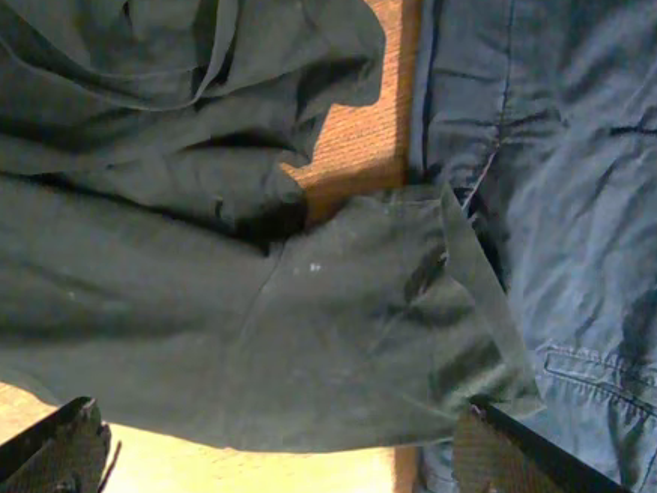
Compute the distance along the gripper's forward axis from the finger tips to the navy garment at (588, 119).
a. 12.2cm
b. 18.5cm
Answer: b
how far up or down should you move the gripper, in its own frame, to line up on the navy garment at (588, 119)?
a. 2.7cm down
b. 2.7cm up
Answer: b
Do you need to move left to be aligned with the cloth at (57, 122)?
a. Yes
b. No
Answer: a
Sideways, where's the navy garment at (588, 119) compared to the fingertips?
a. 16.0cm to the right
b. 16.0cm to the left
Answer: a
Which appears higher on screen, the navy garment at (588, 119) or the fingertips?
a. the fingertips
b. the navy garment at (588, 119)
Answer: b
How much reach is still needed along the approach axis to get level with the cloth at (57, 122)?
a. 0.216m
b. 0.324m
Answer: a
